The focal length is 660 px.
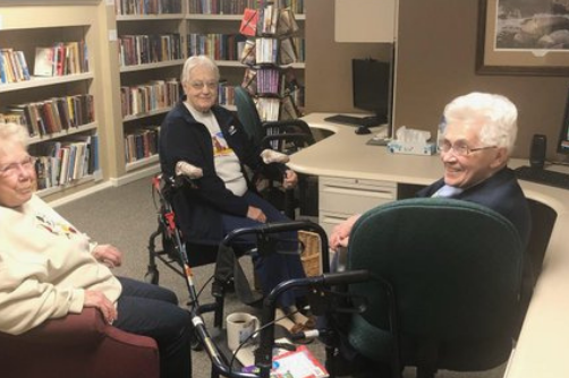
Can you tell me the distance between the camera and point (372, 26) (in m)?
3.81

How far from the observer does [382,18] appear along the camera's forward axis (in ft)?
12.4

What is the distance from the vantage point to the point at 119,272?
367 cm

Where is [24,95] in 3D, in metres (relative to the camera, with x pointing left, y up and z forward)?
(1.95, 0.70, 4.89)

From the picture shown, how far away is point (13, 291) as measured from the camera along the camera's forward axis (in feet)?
5.70

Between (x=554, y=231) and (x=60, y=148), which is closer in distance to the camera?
(x=554, y=231)

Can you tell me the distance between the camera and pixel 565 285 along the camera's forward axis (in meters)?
1.84

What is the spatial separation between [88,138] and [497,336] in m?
4.04

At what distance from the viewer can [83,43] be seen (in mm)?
5079

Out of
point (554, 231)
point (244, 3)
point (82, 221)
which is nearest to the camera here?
point (554, 231)

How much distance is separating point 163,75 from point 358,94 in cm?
249

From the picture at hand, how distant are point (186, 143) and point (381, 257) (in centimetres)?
138

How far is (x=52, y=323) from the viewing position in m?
1.80

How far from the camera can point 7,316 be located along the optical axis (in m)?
1.73

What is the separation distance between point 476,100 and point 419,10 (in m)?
1.42

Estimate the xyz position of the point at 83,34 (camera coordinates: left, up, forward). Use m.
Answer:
(1.57, 1.21, 5.10)

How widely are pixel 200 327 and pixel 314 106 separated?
3.01 metres

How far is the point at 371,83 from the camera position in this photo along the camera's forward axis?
4.44 m

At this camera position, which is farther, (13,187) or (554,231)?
(554,231)

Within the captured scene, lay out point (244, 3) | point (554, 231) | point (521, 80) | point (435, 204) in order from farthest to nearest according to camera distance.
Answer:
1. point (244, 3)
2. point (521, 80)
3. point (554, 231)
4. point (435, 204)

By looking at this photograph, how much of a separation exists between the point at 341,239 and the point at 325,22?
2.74m

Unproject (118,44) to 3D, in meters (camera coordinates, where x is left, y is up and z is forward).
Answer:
(1.36, 1.18, 5.36)

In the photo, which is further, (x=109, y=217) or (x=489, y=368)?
(x=109, y=217)
